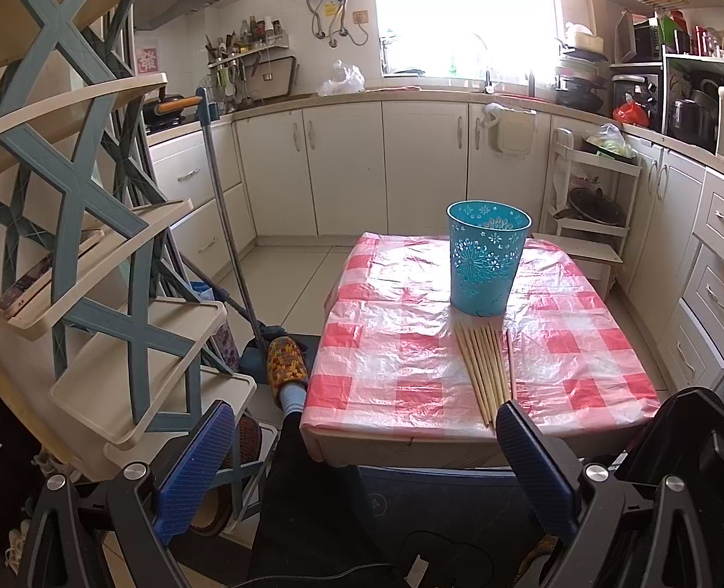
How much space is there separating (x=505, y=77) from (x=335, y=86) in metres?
1.01

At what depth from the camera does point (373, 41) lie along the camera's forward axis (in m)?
1.48

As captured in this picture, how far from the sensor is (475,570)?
1.472 feet

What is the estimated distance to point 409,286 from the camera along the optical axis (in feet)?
1.92

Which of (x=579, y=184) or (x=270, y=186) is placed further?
(x=270, y=186)

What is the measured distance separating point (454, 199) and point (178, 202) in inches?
50.98

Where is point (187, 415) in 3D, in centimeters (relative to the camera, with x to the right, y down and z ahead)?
(-22.6, 15.4, 35.4)

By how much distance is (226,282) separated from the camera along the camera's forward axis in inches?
59.75

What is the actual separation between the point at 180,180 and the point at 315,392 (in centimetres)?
116.7

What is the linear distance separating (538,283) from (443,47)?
5.472 ft

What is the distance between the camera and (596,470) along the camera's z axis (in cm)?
5.9

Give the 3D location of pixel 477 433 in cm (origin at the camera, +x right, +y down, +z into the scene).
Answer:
(12.9, 15.3, 32.2)

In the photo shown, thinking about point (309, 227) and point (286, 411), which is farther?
point (309, 227)

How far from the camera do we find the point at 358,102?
1255mm

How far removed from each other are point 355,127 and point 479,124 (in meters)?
0.54

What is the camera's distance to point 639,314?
0.97 meters

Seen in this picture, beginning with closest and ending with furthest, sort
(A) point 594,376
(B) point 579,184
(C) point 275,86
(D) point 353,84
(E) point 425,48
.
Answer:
(A) point 594,376
(B) point 579,184
(D) point 353,84
(E) point 425,48
(C) point 275,86

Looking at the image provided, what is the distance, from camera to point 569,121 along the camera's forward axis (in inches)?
41.33

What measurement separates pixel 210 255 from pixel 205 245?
0.06 meters

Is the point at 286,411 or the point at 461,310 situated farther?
the point at 286,411

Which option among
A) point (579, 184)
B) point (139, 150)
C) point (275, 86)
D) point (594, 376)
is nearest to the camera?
point (594, 376)

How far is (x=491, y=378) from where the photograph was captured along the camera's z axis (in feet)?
1.27

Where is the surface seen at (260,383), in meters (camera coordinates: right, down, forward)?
(-0.322, 0.280, 0.961)
